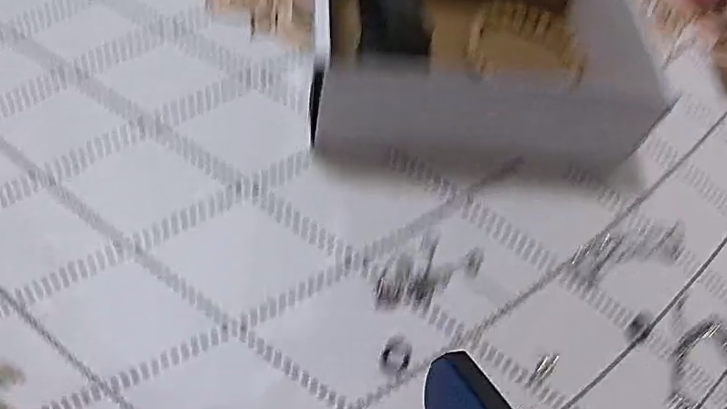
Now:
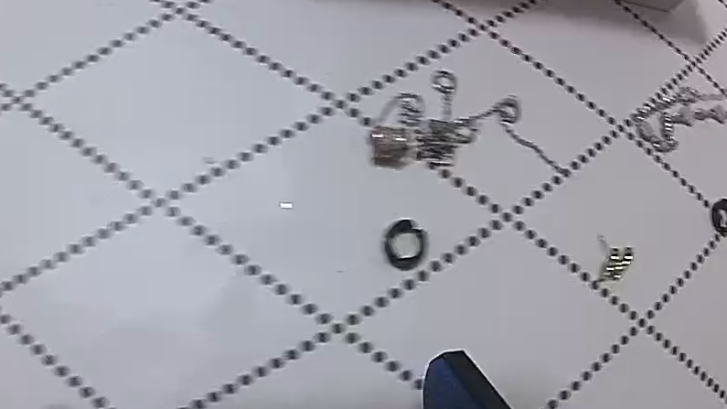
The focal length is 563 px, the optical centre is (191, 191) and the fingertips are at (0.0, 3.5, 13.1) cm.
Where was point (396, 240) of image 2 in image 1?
[391, 353]
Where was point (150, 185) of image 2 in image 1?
[225, 310]
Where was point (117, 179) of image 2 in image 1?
[200, 306]
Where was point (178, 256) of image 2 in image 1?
[243, 361]
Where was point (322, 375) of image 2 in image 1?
out of view
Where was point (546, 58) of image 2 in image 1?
[509, 215]
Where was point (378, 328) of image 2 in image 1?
out of view
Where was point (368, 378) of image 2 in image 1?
out of view
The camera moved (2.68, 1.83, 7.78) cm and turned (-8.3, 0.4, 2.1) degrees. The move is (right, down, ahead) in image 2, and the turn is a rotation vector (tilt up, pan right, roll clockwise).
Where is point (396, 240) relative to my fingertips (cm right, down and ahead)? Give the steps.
Match in image 1: (391, 353)
Lens distortion: too large to triangulate
Depth ≈ 15.5 cm
Right of the camera ≈ 6.0 cm
Down from the camera ≈ 1.4 cm
Offset = (right, down, depth) - fingertips = (6.0, 1.4, 15.5) - (0.0, 3.5, 13.1) = (6.0, -2.1, 2.4) cm
If I closed now, would that point be between the fingertips? no
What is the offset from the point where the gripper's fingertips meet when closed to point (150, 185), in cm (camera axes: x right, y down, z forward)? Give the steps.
Match in image 1: (225, 310)
Lens distortion: small
Corrected for the turn = (225, 310) rotated by (8.3, -0.4, -2.1) degrees = (223, 226)
Shift in x = 223 - 150 = 73 px
Pixels from centre = 223 - 191 = 32 px
Depth = (focal length * move right - pixels from centre * move ahead) / shift = (563 * 2.68 - 32 * 7.78) / 73 = (1508.84 - 248.96) / 73 = 1259.88 / 73 = 17.3 cm
Right of the camera = (x - centre x) * depth / focal length = (150 - 191) * 17.3 / 563 = -1.3 cm
Down from the camera = (y - centre y) * depth / focal length = (185 - 191) * 17.3 / 563 = -0.2 cm
Offset = (right, down, depth) - fingertips = (-1.3, -0.2, 17.3) - (0.0, 3.5, 13.1) = (-1.3, -3.7, 4.2) cm
If I closed now, would that point be between the fingertips? no
